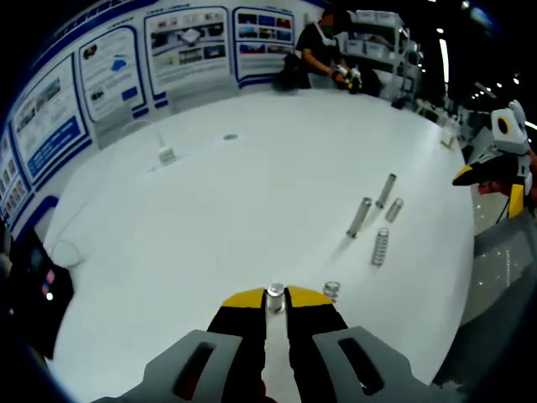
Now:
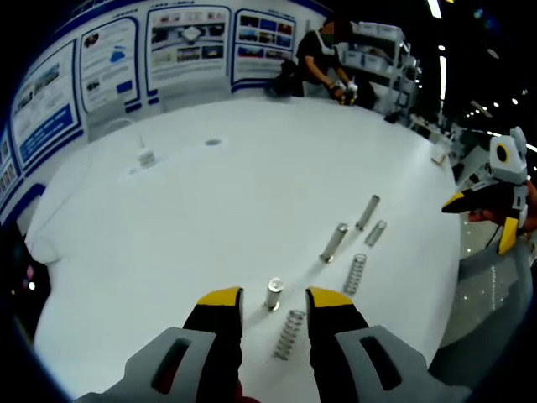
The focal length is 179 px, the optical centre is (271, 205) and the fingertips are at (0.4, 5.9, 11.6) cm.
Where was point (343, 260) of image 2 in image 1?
[368, 235]
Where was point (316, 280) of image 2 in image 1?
[344, 255]
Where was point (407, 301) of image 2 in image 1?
[428, 273]
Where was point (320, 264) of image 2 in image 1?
[348, 239]
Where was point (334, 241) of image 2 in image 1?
[359, 216]
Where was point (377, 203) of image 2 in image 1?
[393, 181]
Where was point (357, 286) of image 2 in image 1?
[383, 258]
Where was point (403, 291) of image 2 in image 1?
[423, 264]
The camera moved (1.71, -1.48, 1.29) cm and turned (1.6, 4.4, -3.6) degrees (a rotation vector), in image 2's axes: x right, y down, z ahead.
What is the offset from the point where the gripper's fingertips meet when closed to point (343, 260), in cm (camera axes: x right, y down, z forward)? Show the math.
In image 1: (368, 235)
Lens distortion: large, but it has little effect on this depth
With the camera's turn undone = (368, 235) rotated by (-1.6, -4.4, 3.6) degrees = (349, 244)
Parallax in y = 244 − 260 = -16 px
Pixels from centre = 244 − 205 = 39 px
Depth = (focal length × move down − pixels from centre × move ahead) ÷ parallax = (179 × (-1.48) − 39 × 1.29) ÷ (-16) = (-264.92 − 50.31) ÷ (-16) = -315.23 ÷ (-16) = 19.7 cm
Right of the camera ≈ 8.8 cm
Down from the camera ≈ 6.7 cm
Offset = (right, down, depth) − fingertips = (8.8, 6.7, 19.7) − (0.4, 5.9, 11.6) = (8.4, 0.8, 8.1) cm
Would the fingertips close on that exact spot? no
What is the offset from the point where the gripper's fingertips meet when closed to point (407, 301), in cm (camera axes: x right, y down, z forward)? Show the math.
In image 1: (428, 273)
Lens distortion: too large to triangulate
Estimated depth ≈ 15.1 cm
Right of the camera ≈ 17.2 cm
Down from the camera ≈ 12.1 cm
Offset = (right, down, depth) − fingertips = (17.2, 12.1, 15.1) − (0.4, 5.9, 11.6) = (16.8, 6.2, 3.5) cm
Would the fingertips close on that exact spot? no
